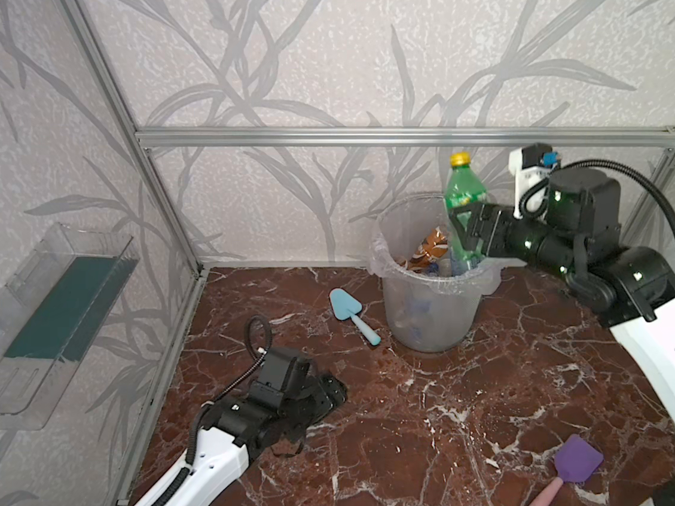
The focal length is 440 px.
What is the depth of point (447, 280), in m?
0.82
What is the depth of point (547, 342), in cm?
108.2
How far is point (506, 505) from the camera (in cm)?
83.3
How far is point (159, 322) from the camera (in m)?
1.11
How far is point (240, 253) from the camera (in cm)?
125.8
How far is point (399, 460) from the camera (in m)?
0.90
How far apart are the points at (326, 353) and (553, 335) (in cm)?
56.2
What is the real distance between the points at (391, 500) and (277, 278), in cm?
66.4
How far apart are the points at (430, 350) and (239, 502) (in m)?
0.52
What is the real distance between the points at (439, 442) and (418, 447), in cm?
4.6
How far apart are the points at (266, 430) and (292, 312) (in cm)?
60.6
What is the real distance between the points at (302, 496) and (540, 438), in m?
0.50
